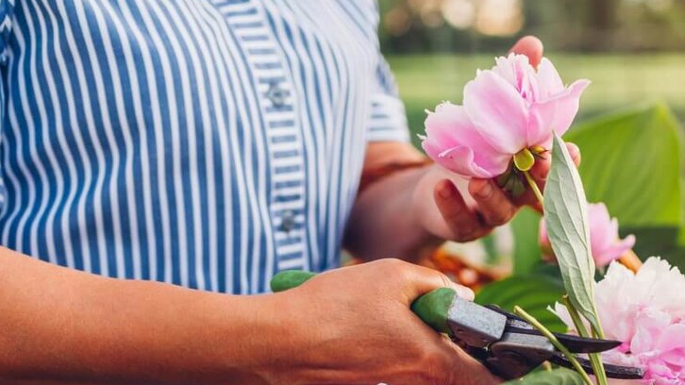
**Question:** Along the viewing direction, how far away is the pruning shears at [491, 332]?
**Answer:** 78.8 cm

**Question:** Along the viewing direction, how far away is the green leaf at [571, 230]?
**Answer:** 77.6 cm

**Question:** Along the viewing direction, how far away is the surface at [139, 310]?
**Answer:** 79.6 cm

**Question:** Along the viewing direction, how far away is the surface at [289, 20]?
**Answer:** 100.5 cm

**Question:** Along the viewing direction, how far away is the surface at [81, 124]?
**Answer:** 90.1 cm

